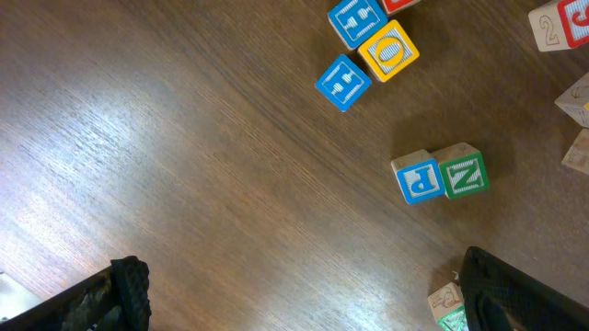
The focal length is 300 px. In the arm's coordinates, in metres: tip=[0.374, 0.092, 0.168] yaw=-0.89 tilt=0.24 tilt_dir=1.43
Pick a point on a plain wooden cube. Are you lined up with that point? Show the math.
Plain wooden cube: at (571, 101)
Going straight down, the gripper lands at: (327, 149)
Error right in the image: about 0.170 m
Error up in the image: about 0.046 m
Image right, in the arm's axes = (cos(yaw), sin(yaw)) = (cos(-0.89), sin(-0.89)) = (0.629, -0.777)
Image up, in the arm's axes = (-sin(yaw), cos(yaw)) = (0.777, 0.629)
Move = error right * image right + error up * image up = 0.170 * (0.629, -0.777) + 0.046 * (0.777, 0.629) = (0.143, -0.103) m
Target = tip + move = (0.374, 0.092) + (0.143, -0.103) = (0.517, -0.011) m
Length of the move = sqrt(0.143^2 + (-0.103)^2) = 0.176 m
Lined up (within 0.02 m)? 0.176 >= 0.02, so no
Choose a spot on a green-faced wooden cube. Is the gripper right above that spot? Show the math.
Green-faced wooden cube: at (458, 159)
Going straight down, the gripper lands at: (327, 149)
Error right in the image: about 0.098 m
Error up in the image: about 0.004 m
Image right, in the arm's axes = (cos(yaw), sin(yaw)) = (cos(-0.89), sin(-0.89)) = (0.629, -0.777)
Image up, in the arm's axes = (-sin(yaw), cos(yaw)) = (0.777, 0.629)
Move = error right * image right + error up * image up = 0.098 * (0.629, -0.777) + 0.004 * (0.777, 0.629) = (0.065, -0.074) m
Target = tip + move = (0.374, 0.092) + (0.065, -0.074) = (0.439, 0.018) m
Length of the move = sqrt(0.065^2 + (-0.074)^2) = 0.098 m
Lined up (within 0.02 m)? 0.098 >= 0.02, so no
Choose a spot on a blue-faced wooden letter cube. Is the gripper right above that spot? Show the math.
Blue-faced wooden letter cube: at (416, 168)
Going straight down, the gripper lands at: (327, 149)
Error right in the image: about 0.069 m
Error up in the image: about -0.005 m
Image right, in the arm's axes = (cos(yaw), sin(yaw)) = (cos(-0.89), sin(-0.89)) = (0.629, -0.777)
Image up, in the arm's axes = (-sin(yaw), cos(yaw)) = (0.777, 0.629)
Move = error right * image right + error up * image up = 0.069 * (0.629, -0.777) + (-0.005) * (0.777, 0.629) = (0.040, -0.057) m
Target = tip + move = (0.374, 0.092) + (0.040, -0.057) = (0.414, 0.035) m
Length of the move = sqrt(0.040^2 + (-0.057)^2) = 0.070 m
Lined up (within 0.02 m)? 0.070 >= 0.02, so no
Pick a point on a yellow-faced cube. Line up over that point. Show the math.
Yellow-faced cube: at (387, 51)
Going straight down, the gripper lands at: (327, 149)
Error right in the image: about 0.041 m
Error up in the image: about 0.079 m
Image right, in the arm's axes = (cos(yaw), sin(yaw)) = (cos(-0.89), sin(-0.89)) = (0.629, -0.777)
Image up, in the arm's axes = (-sin(yaw), cos(yaw)) = (0.777, 0.629)
Move = error right * image right + error up * image up = 0.041 * (0.629, -0.777) + 0.079 * (0.777, 0.629) = (0.087, 0.018) m
Target = tip + move = (0.374, 0.092) + (0.087, 0.018) = (0.461, 0.110) m
Length of the move = sqrt(0.087^2 + 0.018^2) = 0.089 m
Lined up already (within 0.02 m)? 0.089 >= 0.02, so no
